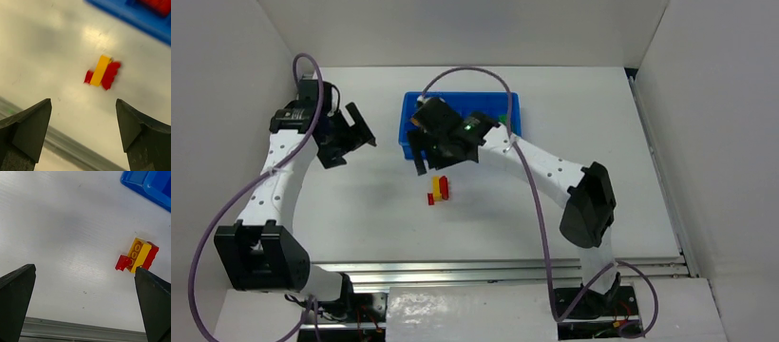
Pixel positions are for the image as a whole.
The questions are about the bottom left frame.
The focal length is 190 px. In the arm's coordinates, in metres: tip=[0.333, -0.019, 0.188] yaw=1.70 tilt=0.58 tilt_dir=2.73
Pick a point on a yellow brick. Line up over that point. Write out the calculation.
Yellow brick: pixel (138, 253)
Spot straight below the gripper: (53, 219)
Gap right in the image ~ 0.151 m
Gap up in the image ~ -0.069 m
Image right, in the arm's axes = (cos(yaw), sin(yaw)) = (cos(1.70), sin(1.70)) = (-0.129, 0.992)
Image up, in the arm's axes = (-sin(yaw), cos(yaw)) = (-0.992, -0.129)
Move = gap right * image right + gap up * image up = 0.151 * (-0.129, 0.992) + (-0.069) * (-0.992, -0.129) = (0.049, 0.159) m
Target = tip + move = (0.333, -0.019) + (0.049, 0.159) = (0.382, 0.140) m
Distance to move = sqrt(0.049**2 + 0.159**2) = 0.166 m
Lined up already (within 0.02 m)? 0.166 >= 0.02, so no
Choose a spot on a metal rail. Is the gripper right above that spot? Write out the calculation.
Metal rail: pixel (82, 332)
Spot straight below the gripper: (53, 219)
Gap right in the image ~ 0.049 m
Gap up in the image ~ -0.280 m
Image right, in the arm's axes = (cos(yaw), sin(yaw)) = (cos(1.70), sin(1.70)) = (-0.129, 0.992)
Image up, in the arm's axes = (-sin(yaw), cos(yaw)) = (-0.992, -0.129)
Move = gap right * image right + gap up * image up = 0.049 * (-0.129, 0.992) + (-0.280) * (-0.992, -0.129) = (0.271, 0.085) m
Target = tip + move = (0.333, -0.019) + (0.271, 0.085) = (0.604, 0.066) m
Distance to move = sqrt(0.271**2 + 0.085**2) = 0.284 m
Lined up (within 0.02 m)? 0.284 >= 0.02, so no
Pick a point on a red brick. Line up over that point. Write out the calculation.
Red brick: pixel (151, 256)
Spot straight below the gripper: (53, 219)
Gap right in the image ~ 0.179 m
Gap up in the image ~ -0.078 m
Image right, in the arm's axes = (cos(yaw), sin(yaw)) = (cos(1.70), sin(1.70)) = (-0.129, 0.992)
Image up, in the arm's axes = (-sin(yaw), cos(yaw)) = (-0.992, -0.129)
Move = gap right * image right + gap up * image up = 0.179 * (-0.129, 0.992) + (-0.078) * (-0.992, -0.129) = (0.054, 0.188) m
Target = tip + move = (0.333, -0.019) + (0.054, 0.188) = (0.387, 0.169) m
Distance to move = sqrt(0.054**2 + 0.188**2) = 0.196 m
Lined up already (within 0.02 m)? 0.196 >= 0.02, so no
